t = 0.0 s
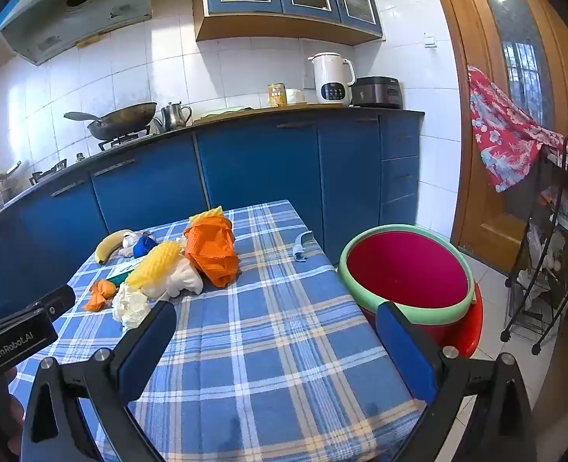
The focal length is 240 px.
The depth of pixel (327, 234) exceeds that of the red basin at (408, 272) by 63.7 cm.
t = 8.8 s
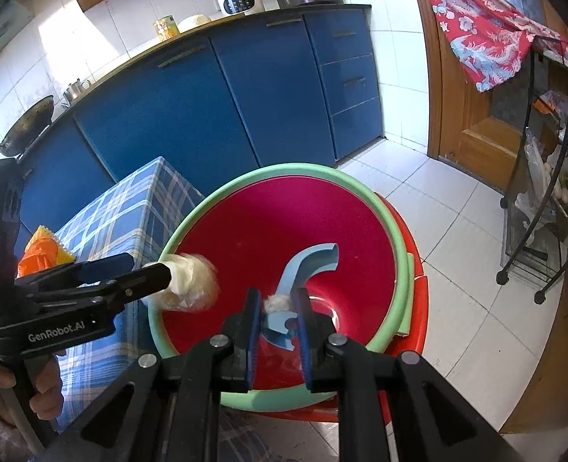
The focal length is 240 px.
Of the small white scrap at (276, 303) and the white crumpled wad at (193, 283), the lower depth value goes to the small white scrap.
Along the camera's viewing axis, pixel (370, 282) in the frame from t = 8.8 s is 27.2 cm out.
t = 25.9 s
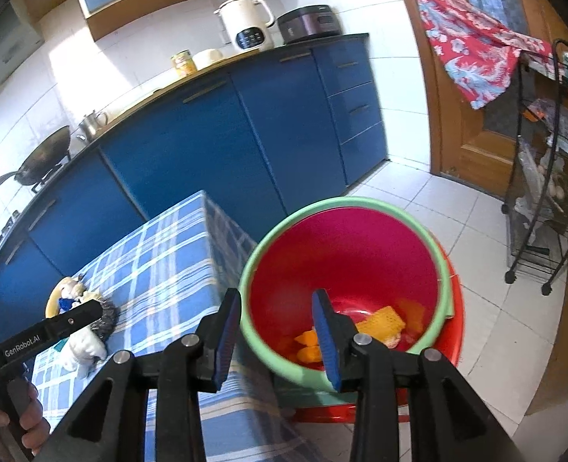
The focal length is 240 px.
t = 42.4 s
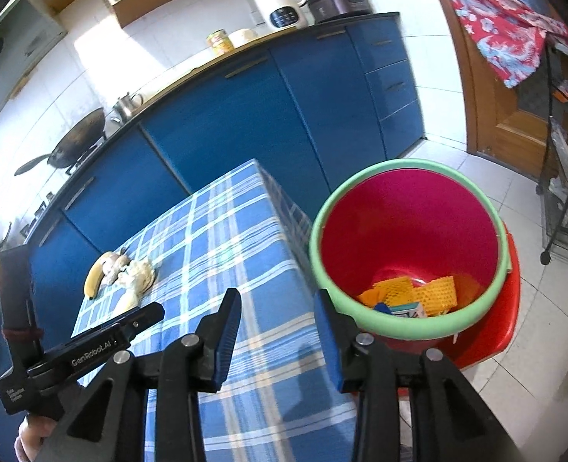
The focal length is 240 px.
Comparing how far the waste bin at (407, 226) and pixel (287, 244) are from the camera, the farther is the waste bin at (407, 226).
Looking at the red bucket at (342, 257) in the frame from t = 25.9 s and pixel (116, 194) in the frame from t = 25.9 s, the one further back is pixel (116, 194) in the frame from t = 25.9 s.
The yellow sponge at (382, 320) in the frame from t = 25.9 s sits 36.8 cm from the camera.
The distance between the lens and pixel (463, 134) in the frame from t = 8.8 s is 77.6 cm.
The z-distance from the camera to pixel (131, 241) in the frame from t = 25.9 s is 43.6 cm.
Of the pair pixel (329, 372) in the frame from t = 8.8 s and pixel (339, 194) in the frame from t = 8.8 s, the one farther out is pixel (339, 194) in the frame from t = 8.8 s.
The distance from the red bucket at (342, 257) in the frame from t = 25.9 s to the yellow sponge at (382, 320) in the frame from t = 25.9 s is 13.8 cm.
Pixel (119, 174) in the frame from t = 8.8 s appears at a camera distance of 59.1 cm.
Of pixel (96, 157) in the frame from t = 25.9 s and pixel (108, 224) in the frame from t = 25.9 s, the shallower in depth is pixel (96, 157) in the frame from t = 25.9 s.
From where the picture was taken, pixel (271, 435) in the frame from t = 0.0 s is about 13.5 cm away.
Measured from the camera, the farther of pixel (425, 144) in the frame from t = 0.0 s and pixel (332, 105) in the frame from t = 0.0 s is pixel (425, 144) in the frame from t = 0.0 s.
